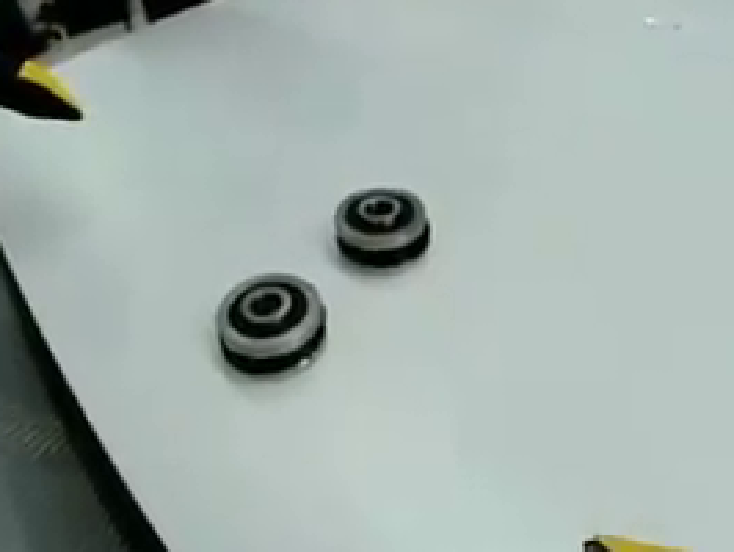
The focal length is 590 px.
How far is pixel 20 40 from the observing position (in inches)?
114.21

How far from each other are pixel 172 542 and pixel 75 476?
62mm

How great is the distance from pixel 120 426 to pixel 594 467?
0.176 meters

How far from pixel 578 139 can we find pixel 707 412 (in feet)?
0.648

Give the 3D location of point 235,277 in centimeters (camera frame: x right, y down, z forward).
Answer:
(-6.1, 0.1, 26.7)

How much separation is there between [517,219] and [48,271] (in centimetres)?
24.7

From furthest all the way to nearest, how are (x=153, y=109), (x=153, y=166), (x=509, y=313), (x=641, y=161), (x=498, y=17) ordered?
(x=498, y=17) > (x=153, y=109) > (x=153, y=166) > (x=641, y=161) > (x=509, y=313)

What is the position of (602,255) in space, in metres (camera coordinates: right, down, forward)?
(0.112, -0.009, 0.261)

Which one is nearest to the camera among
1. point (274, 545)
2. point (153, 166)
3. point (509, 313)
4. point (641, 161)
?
point (274, 545)

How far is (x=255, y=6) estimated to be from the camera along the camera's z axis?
600 millimetres

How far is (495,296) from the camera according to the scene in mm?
248

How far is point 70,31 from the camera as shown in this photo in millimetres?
3003

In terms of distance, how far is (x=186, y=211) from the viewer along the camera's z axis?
310 millimetres

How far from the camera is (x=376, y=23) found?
0.515 m

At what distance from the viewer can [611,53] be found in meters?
0.438

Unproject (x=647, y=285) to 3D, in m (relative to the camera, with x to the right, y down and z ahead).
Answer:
(0.128, 0.005, 0.245)

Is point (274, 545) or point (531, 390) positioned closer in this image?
point (274, 545)

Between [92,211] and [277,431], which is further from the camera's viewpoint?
[92,211]

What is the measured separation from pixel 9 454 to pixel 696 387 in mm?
270

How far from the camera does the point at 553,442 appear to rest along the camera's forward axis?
0.193m

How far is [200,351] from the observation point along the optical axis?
9.24 inches

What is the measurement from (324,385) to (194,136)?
22.9cm
